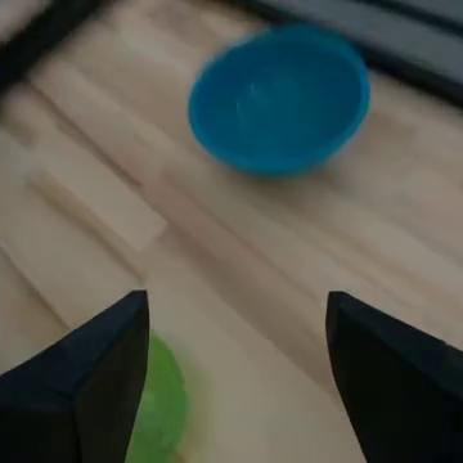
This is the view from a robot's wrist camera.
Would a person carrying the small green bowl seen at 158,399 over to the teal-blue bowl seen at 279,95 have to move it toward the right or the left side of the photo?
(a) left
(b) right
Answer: b
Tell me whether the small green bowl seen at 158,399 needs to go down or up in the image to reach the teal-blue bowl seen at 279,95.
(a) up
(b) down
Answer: a
